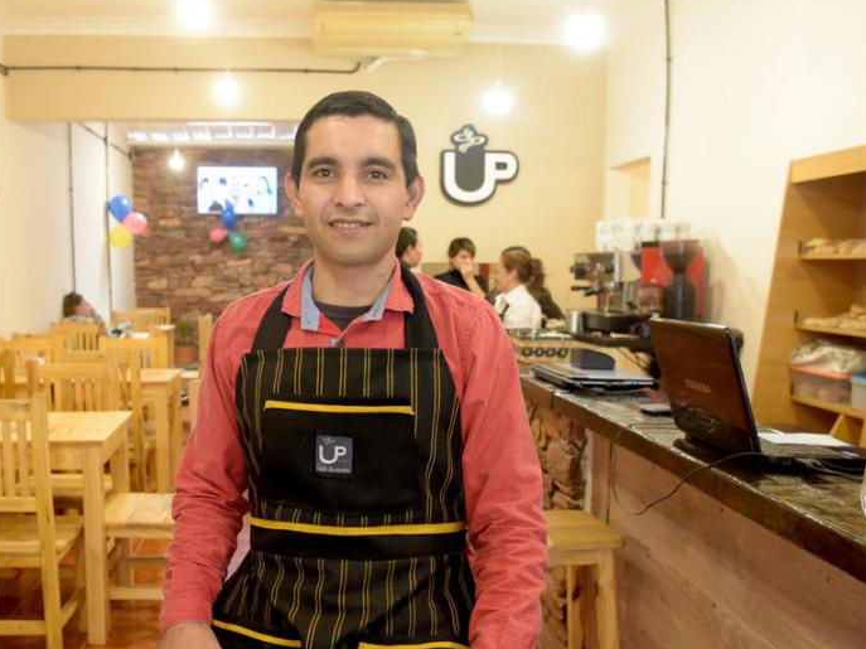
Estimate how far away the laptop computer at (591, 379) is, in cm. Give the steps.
Edge pixels: (531, 372), (652, 386)
True size: about 32.9 cm
Size in pixels = sqrt((652 - 531)^2 + (386 - 372)^2) = 122 px
Focal length: about 950 px
Distance = focal length * true size / size in pixels = 950 * 32.9 / 122 = 256.2 cm
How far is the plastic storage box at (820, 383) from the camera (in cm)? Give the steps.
Edge pixels: (790, 383), (851, 390)
True size: about 27.0 cm
Size in pixels = sqrt((851 - 790)^2 + (390 - 383)^2) = 61 px
Distance = focal length * true size / size in pixels = 950 * 27.0 / 61 = 420.5 cm
